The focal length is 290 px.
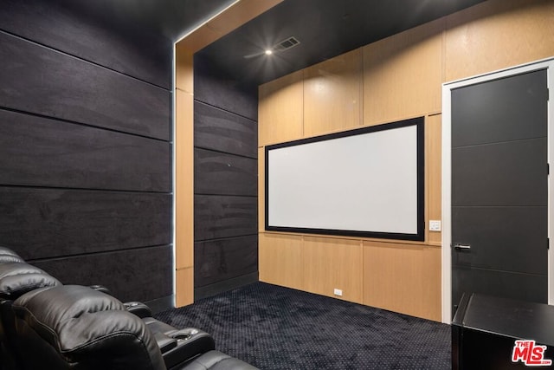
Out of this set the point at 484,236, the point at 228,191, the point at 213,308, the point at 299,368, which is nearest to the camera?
the point at 299,368

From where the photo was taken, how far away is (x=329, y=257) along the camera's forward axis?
157 inches

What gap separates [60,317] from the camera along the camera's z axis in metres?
0.67

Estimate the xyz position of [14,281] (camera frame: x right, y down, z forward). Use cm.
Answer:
(-93, 34, 102)

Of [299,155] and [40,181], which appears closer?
[40,181]

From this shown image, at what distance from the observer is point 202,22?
126 inches

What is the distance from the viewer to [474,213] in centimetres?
292

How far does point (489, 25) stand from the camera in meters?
2.84

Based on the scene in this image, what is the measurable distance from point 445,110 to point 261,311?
3073 millimetres

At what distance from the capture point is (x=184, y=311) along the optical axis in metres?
3.44

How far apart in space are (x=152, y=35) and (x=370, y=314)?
4134 mm

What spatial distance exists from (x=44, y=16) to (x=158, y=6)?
989 millimetres

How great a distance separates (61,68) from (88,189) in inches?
44.5

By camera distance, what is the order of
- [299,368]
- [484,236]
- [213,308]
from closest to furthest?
[299,368]
[484,236]
[213,308]

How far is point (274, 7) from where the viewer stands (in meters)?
2.94

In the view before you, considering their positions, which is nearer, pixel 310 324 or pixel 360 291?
pixel 310 324

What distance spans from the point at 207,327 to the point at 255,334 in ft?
1.78

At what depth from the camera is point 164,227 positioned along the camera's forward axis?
3.45 meters

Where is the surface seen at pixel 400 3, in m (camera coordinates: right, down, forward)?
(1.24, -1.82, 2.90)

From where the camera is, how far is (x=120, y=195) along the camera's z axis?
3041mm

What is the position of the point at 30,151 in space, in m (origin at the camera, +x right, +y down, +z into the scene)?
(-2.10, -0.29, 2.46)

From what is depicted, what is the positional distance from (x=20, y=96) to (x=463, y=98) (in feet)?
13.6

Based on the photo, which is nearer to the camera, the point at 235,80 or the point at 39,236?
the point at 39,236
